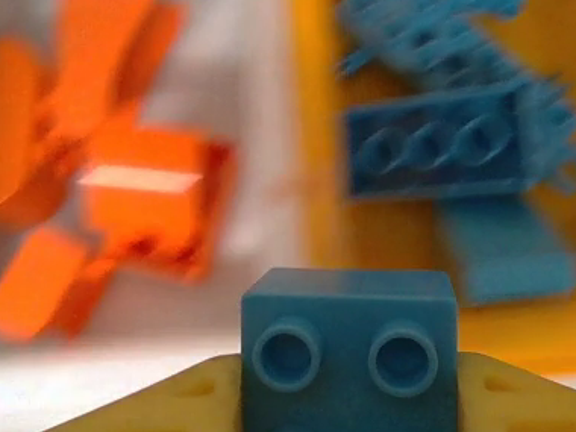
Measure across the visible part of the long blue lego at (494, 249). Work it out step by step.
Real size ≈ 3.2 cm
Endpoints: (451, 255), (560, 240)
Size in pixels = √((560 - 451)² + (255 - 240)²) = 110 px
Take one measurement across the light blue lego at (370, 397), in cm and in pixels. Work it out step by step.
Real size ≈ 2.9 cm
Endpoints: (243, 397), (457, 397)
Size in pixels = 457 - 243 = 214 px
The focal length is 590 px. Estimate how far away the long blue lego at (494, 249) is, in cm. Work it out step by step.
Depth = focal length × real size / size in pixels = 590 × 3.2 / 110 = 17.2 cm
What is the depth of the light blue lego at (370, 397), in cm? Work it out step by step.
Depth = focal length × real size / size in pixels = 590 × 2.9 / 214 = 8.0 cm
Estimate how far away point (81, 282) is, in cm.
19.1
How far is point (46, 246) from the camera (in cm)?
18.4
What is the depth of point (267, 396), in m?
0.08
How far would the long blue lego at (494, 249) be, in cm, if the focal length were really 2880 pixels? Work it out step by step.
Depth = focal length × real size / size in pixels = 2880 × 3.2 / 110 = 83.8 cm
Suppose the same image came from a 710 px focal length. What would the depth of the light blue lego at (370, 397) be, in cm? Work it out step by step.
Depth = focal length × real size / size in pixels = 710 × 2.9 / 214 = 9.6 cm
